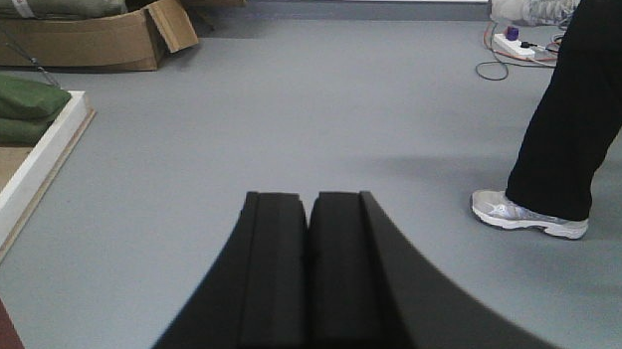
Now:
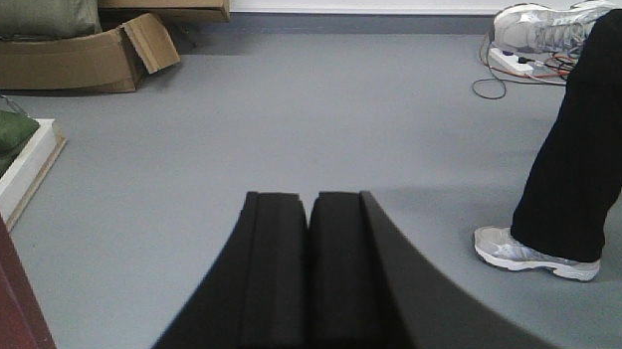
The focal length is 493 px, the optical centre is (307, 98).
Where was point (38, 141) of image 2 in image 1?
[70, 110]
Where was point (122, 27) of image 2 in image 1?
[146, 8]
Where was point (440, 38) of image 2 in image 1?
[447, 24]
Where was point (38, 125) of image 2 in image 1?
[70, 96]
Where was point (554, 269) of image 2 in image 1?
[545, 228]
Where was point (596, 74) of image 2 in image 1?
[582, 43]
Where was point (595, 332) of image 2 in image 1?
[581, 283]
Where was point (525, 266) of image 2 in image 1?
[519, 225]
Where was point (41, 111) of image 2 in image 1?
[71, 86]
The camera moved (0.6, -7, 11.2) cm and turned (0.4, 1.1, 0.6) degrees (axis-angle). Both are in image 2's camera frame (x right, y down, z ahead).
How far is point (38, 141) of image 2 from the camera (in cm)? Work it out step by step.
Same point in image 1: (70, 110)
Lens distortion: small
Without the rotation = (70, 110) rotated by (-0.4, -1.1, -0.6) degrees = (58, 116)
Disparity in y = 116 - 141 = -25 px
Pixels from centre = 116 - 98 = 18 px
Depth = (focal length × move down - pixels from centre × move ahead) / disparity = (493 × (-7) - 18 × 11.2) / (-25) = (-3451 - 201.6) / (-25) = -3652.6 / (-25) = 146.1 cm
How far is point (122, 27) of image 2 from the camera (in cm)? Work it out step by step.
Same point in image 1: (146, 8)
Lens distortion: small
Without the rotation = (146, 8) rotated by (-0.4, -1.1, -0.6) degrees = (135, 13)
Disparity in y = 13 - 27 = -14 px
Pixels from centre = 13 - 98 = -85 px
Depth = (focal length × move down - pixels from centre × move ahead) / disparity = (493 × (-7) - (-85) × 11.2) / (-14) = (-3451 - (-952)) / (-14) = -2499 / (-14) = 178.5 cm
